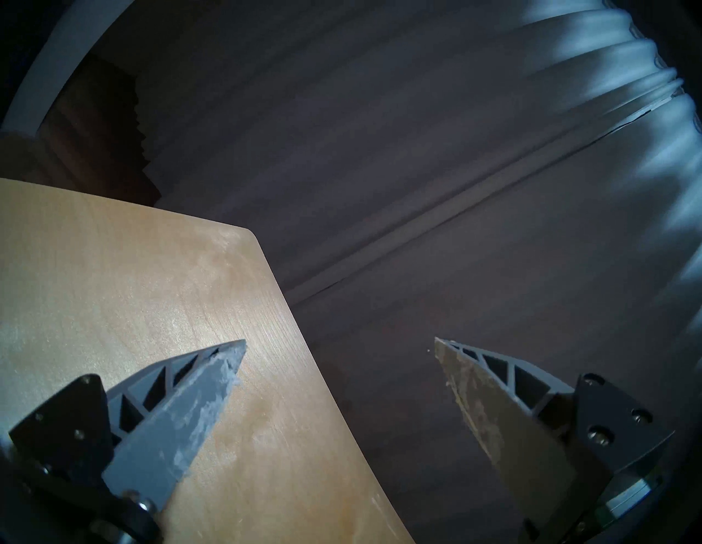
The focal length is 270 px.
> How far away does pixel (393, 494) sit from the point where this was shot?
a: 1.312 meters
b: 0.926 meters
b
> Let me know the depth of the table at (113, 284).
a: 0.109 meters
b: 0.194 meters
b
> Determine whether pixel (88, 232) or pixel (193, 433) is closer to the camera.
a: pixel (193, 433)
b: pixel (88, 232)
a
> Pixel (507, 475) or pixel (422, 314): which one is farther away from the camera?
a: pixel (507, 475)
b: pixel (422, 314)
b
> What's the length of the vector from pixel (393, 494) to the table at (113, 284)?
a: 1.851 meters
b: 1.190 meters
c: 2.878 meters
b
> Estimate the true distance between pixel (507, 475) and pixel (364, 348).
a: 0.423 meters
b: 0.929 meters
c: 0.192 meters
b
